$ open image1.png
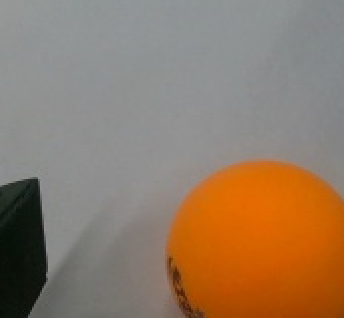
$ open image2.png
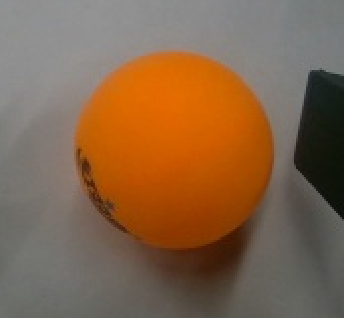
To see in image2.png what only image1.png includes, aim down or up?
up
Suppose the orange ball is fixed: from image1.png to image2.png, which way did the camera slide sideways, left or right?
right
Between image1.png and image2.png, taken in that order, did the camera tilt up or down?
down
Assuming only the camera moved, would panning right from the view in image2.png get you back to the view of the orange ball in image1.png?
no
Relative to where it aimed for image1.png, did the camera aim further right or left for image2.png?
right
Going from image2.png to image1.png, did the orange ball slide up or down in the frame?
down
